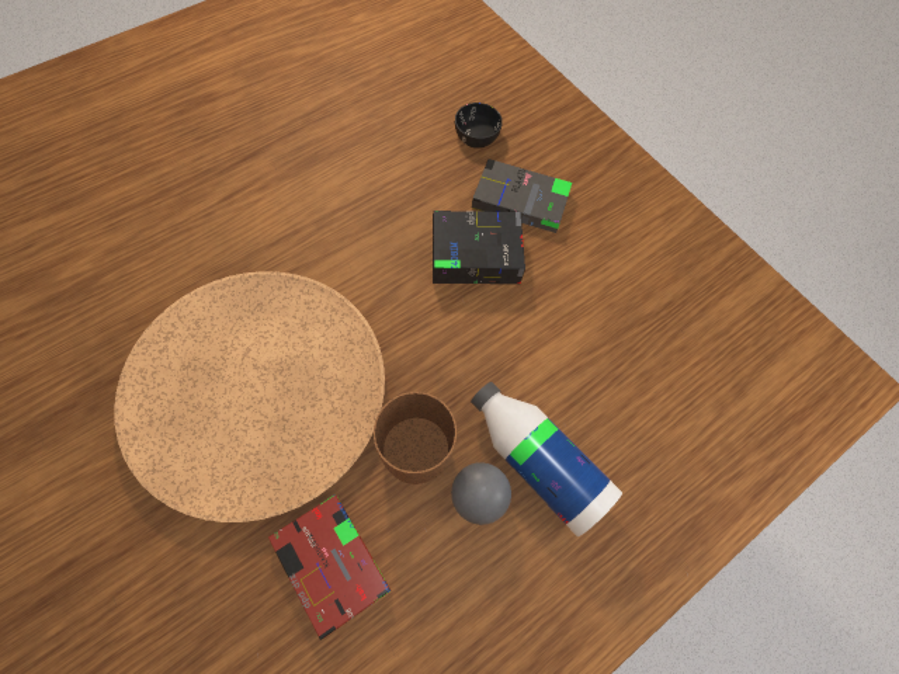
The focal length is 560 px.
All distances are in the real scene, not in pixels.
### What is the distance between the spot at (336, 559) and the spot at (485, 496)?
approx. 148 millimetres

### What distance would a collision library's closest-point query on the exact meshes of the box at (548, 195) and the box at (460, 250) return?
approx. 12 millimetres

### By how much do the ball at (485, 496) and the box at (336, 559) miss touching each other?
approx. 87 millimetres

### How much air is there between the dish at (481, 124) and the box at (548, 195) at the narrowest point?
approx. 28 millimetres

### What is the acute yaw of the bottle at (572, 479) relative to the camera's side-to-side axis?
approx. 48°

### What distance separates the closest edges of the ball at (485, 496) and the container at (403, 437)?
approx. 14 millimetres

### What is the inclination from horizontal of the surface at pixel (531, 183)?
approx. 0°

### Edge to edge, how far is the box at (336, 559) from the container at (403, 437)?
approx. 53 millimetres

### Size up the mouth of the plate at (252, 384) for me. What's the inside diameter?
approx. 262 millimetres

